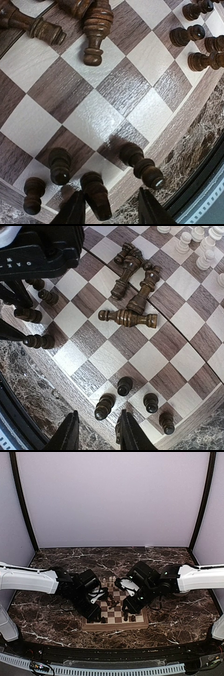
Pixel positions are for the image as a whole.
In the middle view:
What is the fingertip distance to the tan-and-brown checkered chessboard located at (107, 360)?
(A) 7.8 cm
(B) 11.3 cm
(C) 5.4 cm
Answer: A
